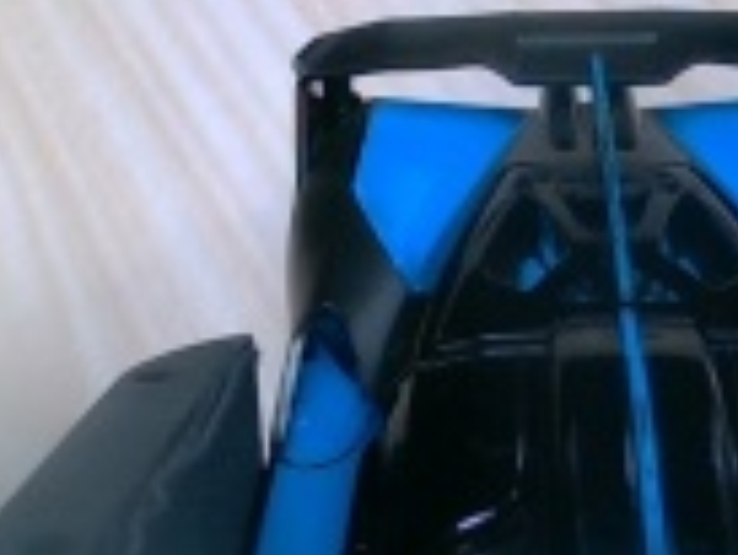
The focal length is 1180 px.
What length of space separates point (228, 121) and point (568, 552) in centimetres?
11.6

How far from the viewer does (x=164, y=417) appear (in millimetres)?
83

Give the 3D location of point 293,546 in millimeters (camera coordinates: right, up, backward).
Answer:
(-5, -19, -81)

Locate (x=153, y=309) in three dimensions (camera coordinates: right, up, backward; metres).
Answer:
(-0.029, -0.005, -0.164)

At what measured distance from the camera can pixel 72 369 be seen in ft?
0.528

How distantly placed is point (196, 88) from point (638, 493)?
4.85 inches

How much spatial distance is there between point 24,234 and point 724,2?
0.357ft

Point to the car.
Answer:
(595, 207)

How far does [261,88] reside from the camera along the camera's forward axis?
7.17 inches

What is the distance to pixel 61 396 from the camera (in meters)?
0.159

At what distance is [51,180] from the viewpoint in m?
0.179

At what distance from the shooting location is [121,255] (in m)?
0.170

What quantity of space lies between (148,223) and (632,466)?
0.107 meters

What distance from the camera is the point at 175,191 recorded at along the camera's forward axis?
0.174 metres

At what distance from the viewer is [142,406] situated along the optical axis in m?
0.086
